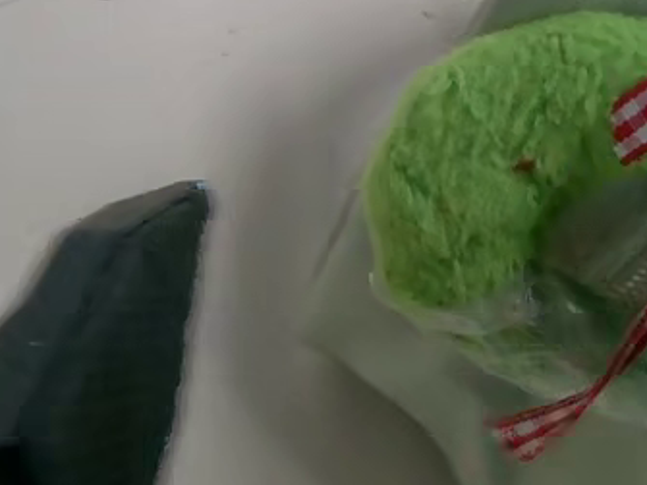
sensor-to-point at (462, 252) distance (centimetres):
9.6
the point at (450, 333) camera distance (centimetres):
10.5
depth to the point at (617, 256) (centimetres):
9.4
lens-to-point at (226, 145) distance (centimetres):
23.1
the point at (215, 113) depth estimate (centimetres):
23.9
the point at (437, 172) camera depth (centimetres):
9.4
